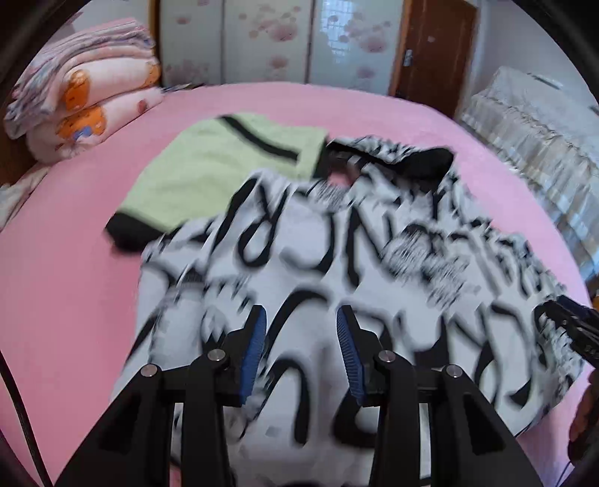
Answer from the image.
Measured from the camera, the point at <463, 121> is 50.2 inches away.
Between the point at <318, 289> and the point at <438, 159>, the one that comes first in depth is the point at <318, 289>.
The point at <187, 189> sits 10.3 inches from the camera.
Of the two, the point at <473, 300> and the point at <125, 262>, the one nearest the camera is the point at <473, 300>.
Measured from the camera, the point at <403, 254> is 8.9 inches away.
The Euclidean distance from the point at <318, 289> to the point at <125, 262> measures 9.3 inches.
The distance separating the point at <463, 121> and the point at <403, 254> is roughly 75.8 inches.
